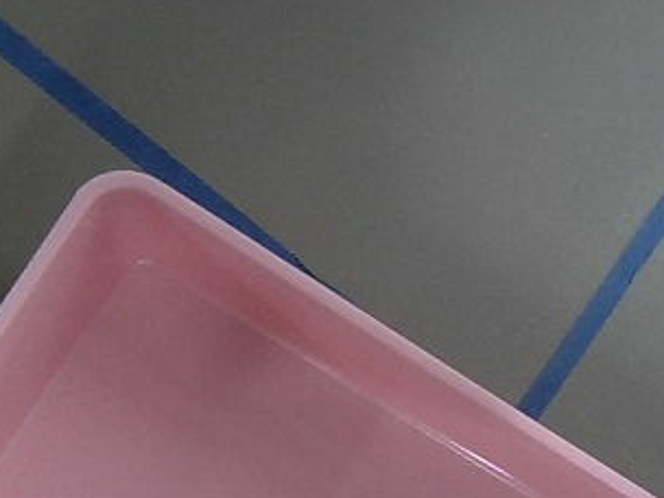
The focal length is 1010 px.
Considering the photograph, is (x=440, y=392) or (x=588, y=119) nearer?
(x=440, y=392)

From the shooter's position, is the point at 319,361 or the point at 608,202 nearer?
the point at 319,361

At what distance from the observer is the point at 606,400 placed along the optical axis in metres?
0.378

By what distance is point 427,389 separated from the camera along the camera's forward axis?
0.292m

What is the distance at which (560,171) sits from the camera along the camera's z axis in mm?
386

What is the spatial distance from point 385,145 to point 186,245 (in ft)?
0.352

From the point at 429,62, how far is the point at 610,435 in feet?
0.518

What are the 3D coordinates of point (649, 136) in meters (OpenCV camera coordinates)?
(0.125, -0.045, 0.392)

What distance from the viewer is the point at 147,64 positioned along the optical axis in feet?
1.210

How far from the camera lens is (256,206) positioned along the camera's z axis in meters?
0.369

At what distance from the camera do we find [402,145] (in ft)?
1.241

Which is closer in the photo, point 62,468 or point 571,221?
point 62,468

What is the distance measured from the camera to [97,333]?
352mm

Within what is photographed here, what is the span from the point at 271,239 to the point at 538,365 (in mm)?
110

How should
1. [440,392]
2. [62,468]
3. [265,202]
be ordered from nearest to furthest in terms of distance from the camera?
[440,392] < [62,468] < [265,202]

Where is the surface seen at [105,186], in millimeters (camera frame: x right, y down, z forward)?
(-56, -15, 261)

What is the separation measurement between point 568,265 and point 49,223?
188mm

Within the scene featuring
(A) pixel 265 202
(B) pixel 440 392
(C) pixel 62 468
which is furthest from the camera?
(A) pixel 265 202

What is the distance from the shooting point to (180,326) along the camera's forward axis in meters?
0.356

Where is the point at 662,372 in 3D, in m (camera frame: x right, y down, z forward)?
(0.129, 0.048, 0.383)

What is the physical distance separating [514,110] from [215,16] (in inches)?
4.53

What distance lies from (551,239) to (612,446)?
8.3 cm

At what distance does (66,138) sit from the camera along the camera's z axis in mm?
362
